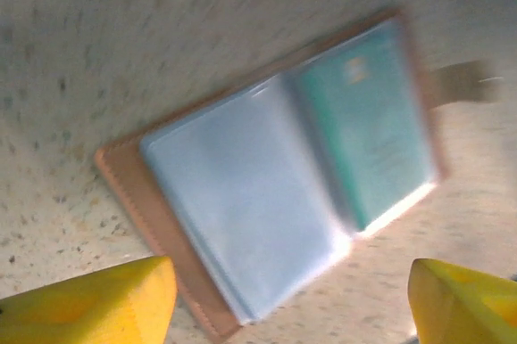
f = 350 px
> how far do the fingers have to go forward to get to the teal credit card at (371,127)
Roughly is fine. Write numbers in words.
nine centimetres
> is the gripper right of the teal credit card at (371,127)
no
